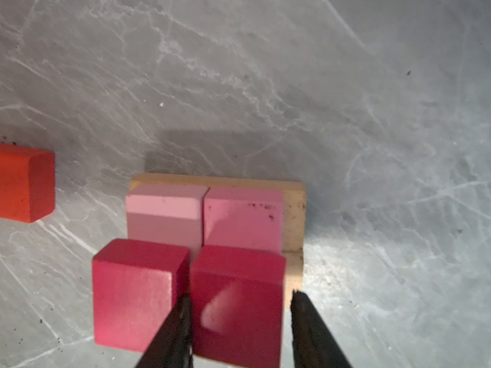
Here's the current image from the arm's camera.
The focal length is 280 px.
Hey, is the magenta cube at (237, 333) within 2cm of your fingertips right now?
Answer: Yes
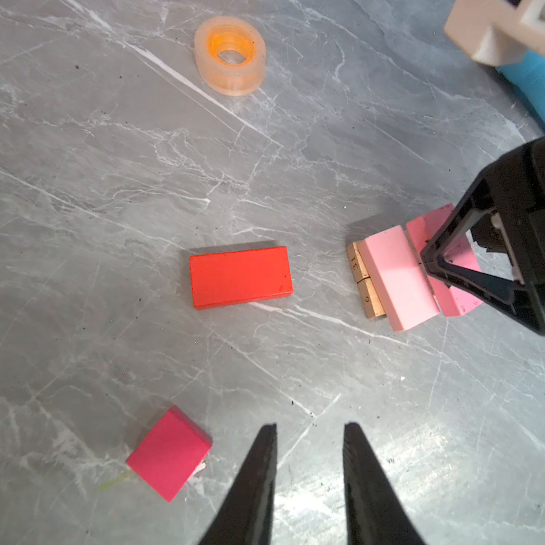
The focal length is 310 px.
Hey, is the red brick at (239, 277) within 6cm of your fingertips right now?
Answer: No
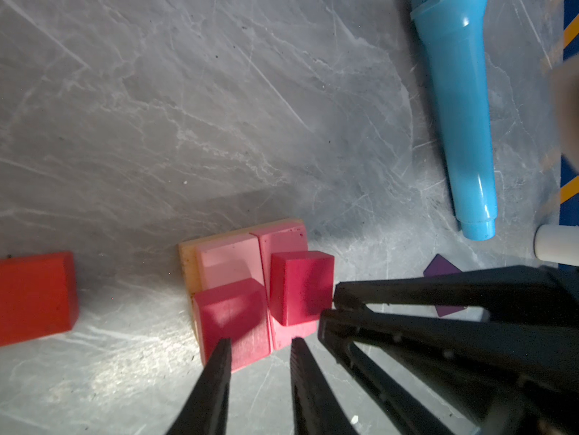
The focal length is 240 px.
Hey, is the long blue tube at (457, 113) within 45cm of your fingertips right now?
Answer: Yes
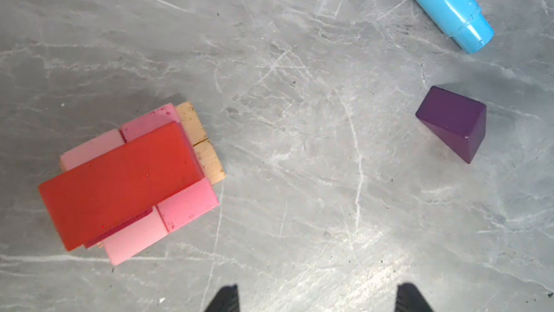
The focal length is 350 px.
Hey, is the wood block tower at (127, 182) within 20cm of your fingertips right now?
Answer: Yes
